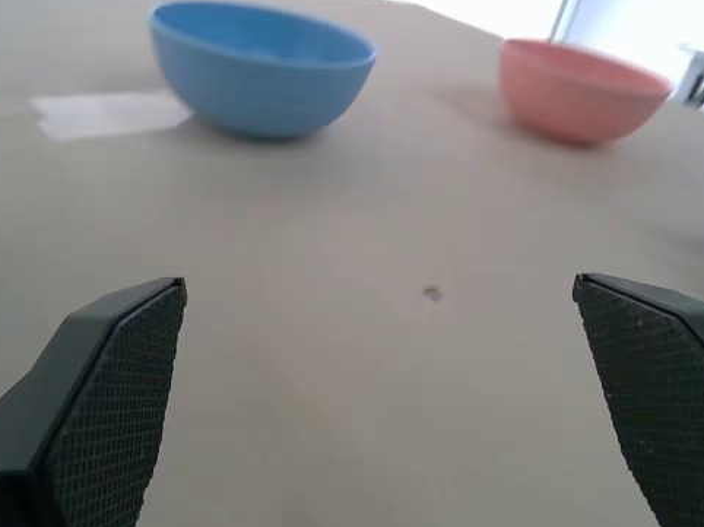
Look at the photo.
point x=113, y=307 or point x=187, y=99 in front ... point x=113, y=307
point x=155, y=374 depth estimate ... 8.7 centimetres
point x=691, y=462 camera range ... 7.4 centimetres
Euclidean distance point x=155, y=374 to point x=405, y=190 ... 24.2 centimetres
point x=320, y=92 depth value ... 30.6 centimetres
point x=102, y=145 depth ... 28.7 centimetres
